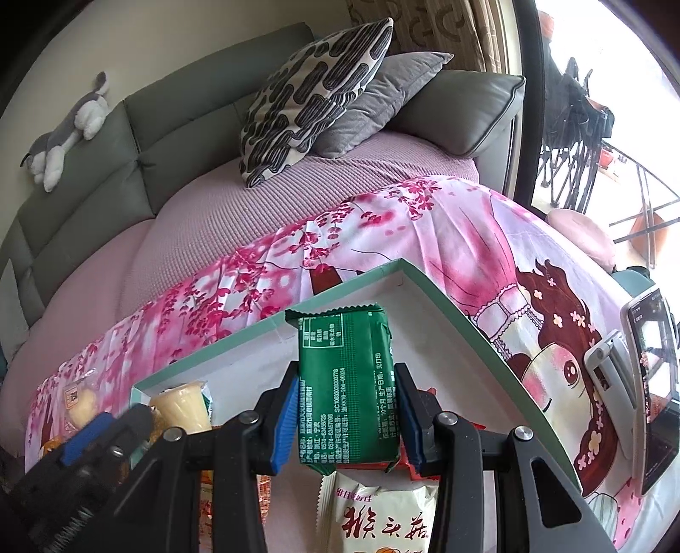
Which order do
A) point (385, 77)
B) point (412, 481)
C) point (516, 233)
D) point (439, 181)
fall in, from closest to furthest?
point (412, 481)
point (516, 233)
point (439, 181)
point (385, 77)

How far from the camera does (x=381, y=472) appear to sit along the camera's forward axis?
0.131 meters

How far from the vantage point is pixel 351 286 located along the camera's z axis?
21.7 cm

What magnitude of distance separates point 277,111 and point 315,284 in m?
0.365

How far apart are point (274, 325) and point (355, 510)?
0.501ft

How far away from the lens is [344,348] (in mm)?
111

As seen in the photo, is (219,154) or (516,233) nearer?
(516,233)

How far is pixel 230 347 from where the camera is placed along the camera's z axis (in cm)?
20.8

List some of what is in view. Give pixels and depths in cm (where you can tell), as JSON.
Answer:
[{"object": "white pack", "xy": [378, 515], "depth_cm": 10.7}, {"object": "green packet", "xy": [347, 387], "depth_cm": 10.3}, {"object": "stand", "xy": [615, 383]}]

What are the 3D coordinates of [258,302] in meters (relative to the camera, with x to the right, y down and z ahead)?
(-0.088, 0.002, 0.258)

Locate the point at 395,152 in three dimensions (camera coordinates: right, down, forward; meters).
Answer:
(0.099, -0.285, 0.443)

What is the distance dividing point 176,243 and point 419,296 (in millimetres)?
424

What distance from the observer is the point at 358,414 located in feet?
0.319

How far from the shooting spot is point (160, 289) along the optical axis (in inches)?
13.13

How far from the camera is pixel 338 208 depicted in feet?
1.148

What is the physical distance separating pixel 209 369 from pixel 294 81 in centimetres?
47.9

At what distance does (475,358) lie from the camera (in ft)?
0.545

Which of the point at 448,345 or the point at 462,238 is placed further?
the point at 462,238
